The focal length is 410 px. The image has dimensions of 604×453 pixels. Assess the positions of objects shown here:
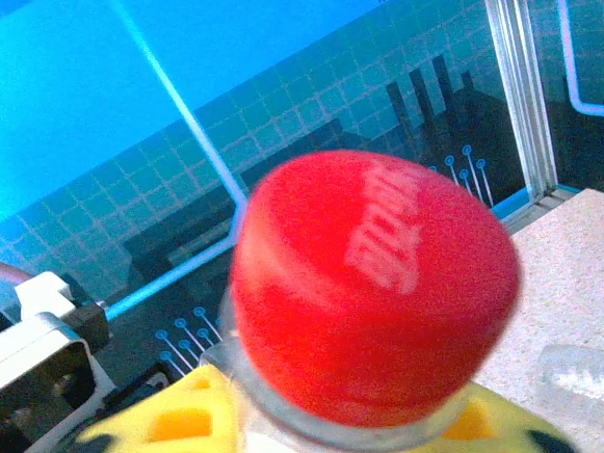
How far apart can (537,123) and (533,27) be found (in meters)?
0.158

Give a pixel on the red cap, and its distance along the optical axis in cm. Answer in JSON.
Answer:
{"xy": [376, 283], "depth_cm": 4.7}

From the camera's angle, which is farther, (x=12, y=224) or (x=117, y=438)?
(x=12, y=224)

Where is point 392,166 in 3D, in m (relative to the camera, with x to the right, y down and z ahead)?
(0.014, -0.009, 0.062)

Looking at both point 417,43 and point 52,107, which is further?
point 417,43

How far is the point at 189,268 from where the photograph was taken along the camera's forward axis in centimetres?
64.8

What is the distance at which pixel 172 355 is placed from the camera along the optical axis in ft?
2.284

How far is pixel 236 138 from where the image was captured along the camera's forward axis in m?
0.596

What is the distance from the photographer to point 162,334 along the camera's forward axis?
67.6 centimetres

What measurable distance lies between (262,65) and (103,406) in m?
0.487

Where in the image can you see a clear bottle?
(588,376)

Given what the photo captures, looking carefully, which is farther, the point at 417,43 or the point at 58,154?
the point at 417,43

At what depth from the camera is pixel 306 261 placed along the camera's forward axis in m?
0.048

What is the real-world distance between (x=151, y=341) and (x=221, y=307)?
12.8 centimetres

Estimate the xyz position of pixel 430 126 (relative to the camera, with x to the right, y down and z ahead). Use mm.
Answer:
(214, -166, 673)

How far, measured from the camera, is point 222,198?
0.623 meters

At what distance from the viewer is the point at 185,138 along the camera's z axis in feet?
1.892

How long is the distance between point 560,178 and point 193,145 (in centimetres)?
64.8

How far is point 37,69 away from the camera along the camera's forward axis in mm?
502
